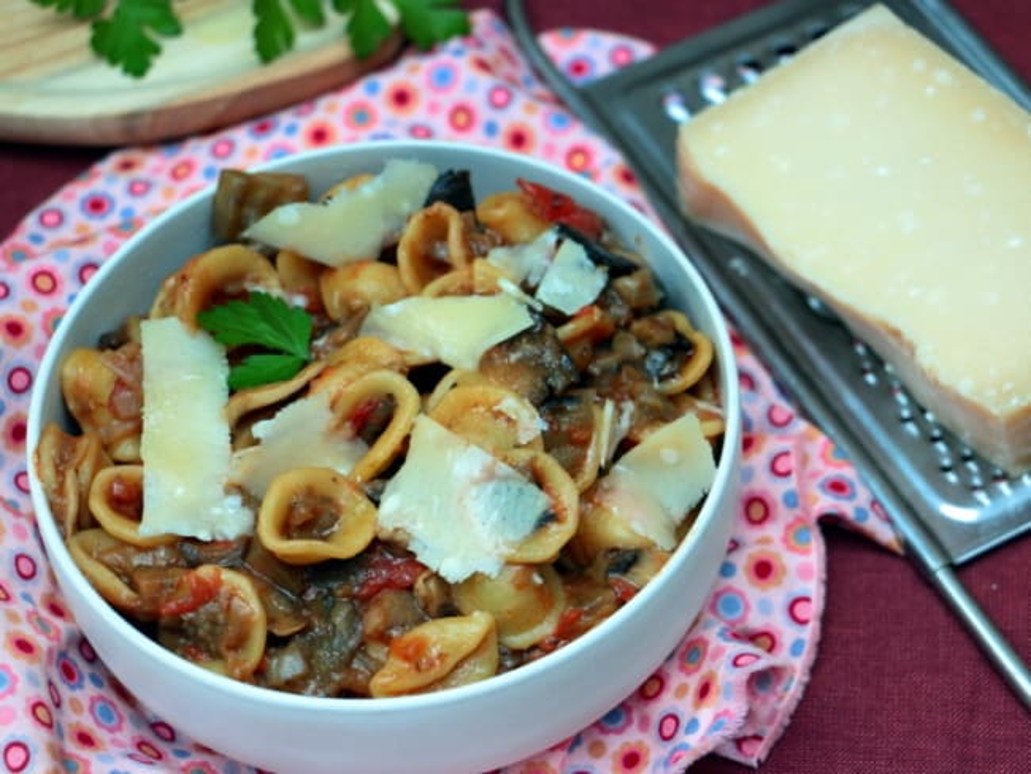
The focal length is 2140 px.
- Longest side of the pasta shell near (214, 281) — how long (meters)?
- 0.028 meters.
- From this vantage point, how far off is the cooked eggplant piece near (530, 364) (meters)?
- 0.456 meters.
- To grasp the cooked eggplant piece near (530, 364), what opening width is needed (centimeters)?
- 2.0 centimeters.
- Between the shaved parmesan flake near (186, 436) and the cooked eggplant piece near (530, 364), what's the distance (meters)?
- 0.074 meters.
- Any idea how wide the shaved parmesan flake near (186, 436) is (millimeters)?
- 18 millimeters.
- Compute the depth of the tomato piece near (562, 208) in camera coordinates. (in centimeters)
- 49.4 centimeters.
